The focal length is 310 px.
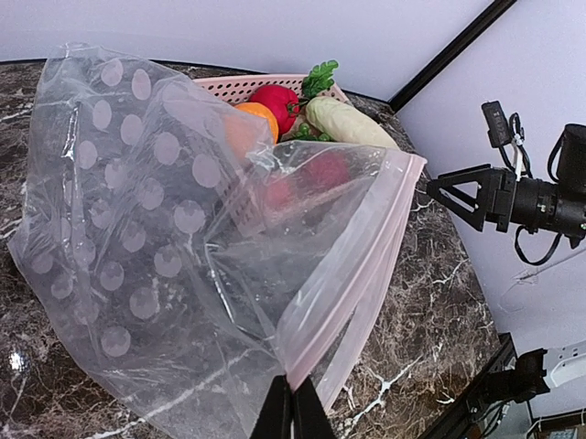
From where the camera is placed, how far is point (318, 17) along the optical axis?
523 millimetres

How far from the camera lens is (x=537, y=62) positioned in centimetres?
51.3

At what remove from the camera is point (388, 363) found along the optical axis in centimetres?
41.4

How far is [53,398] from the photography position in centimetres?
20.7

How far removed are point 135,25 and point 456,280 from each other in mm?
783

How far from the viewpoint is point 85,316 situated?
224mm

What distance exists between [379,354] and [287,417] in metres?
0.40

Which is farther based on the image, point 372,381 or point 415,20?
point 415,20

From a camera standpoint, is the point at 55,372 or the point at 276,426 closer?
the point at 276,426

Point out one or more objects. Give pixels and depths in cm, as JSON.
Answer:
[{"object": "bag", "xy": [157, 229], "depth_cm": 29.2}]

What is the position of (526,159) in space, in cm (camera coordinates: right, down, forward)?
(28.0, -7.1, 28.4)

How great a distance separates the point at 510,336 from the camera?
24.58 inches

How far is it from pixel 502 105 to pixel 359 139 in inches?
18.94

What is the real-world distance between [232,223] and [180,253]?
0.230 feet

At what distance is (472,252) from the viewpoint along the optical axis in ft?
2.37

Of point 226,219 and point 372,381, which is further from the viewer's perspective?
point 372,381

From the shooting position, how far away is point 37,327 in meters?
0.23

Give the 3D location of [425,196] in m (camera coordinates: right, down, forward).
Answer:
(0.324, -0.057, 0.675)
